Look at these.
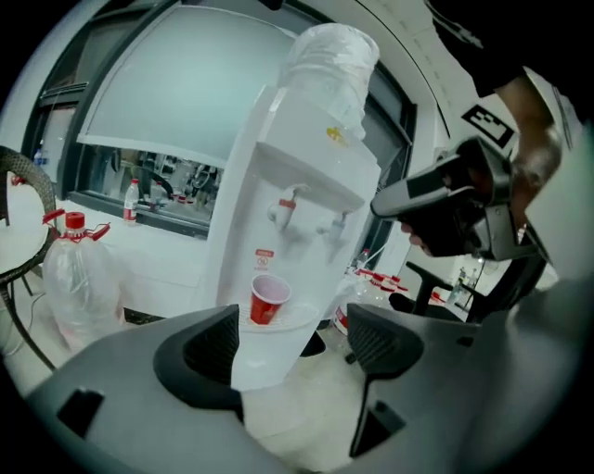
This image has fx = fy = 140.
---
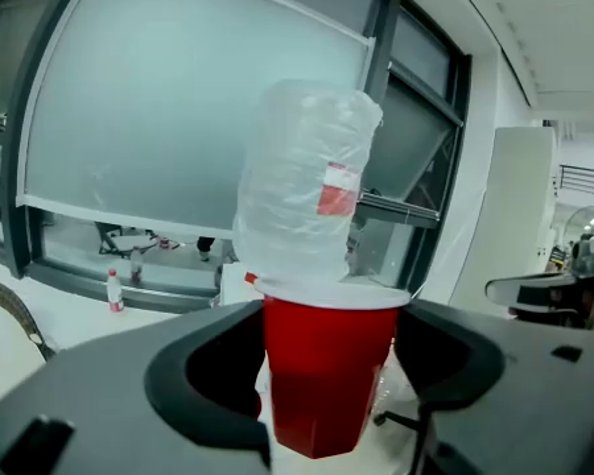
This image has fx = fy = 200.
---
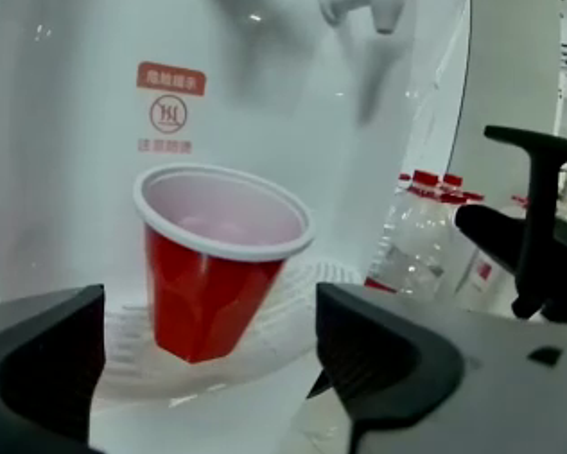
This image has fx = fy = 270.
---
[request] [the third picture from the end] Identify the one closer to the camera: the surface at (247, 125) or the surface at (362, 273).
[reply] the surface at (247, 125)
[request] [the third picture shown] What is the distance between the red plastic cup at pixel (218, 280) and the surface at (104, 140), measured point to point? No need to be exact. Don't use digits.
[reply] eight centimetres
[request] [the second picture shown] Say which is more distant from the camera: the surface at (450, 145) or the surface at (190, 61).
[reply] the surface at (450, 145)
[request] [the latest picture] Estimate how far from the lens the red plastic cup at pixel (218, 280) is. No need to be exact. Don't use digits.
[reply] nine centimetres
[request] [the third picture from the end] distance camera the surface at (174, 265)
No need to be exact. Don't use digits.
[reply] forty-six centimetres
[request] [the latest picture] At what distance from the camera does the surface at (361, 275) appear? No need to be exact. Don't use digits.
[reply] twenty-six centimetres
